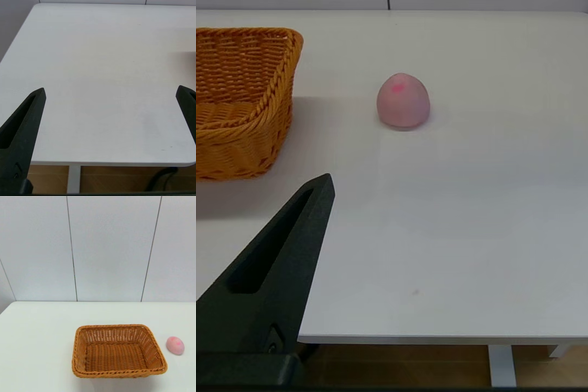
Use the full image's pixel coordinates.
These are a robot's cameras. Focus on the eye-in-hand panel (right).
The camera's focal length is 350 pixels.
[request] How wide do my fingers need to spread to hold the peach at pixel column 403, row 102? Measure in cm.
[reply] Probably around 6.0 cm.
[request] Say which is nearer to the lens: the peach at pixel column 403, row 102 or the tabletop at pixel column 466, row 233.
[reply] Going with the tabletop.
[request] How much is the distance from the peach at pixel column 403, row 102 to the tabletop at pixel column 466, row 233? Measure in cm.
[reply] Straight line: 16.7 cm.
